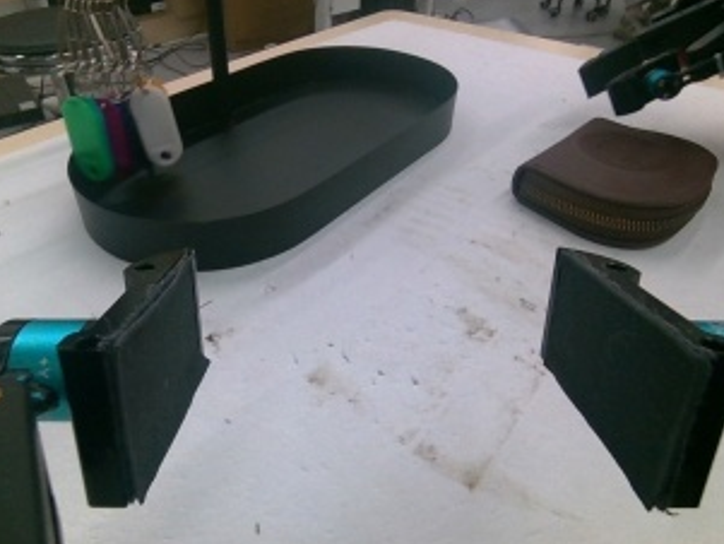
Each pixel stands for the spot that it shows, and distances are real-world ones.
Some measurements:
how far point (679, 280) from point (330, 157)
Straight-line distance, point (679, 280) to point (330, 157): 216 mm.
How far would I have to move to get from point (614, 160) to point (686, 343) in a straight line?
The straight-line distance between point (614, 160) and point (686, 343) is 267 mm.
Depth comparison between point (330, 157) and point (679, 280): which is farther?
Given point (330, 157) and point (679, 280), the farther one from the lens is point (330, 157).
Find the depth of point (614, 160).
In camera coordinates, point (614, 160) has a depth of 309 mm.
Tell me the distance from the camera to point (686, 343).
The camera sees point (686, 343) at a depth of 73 mm.
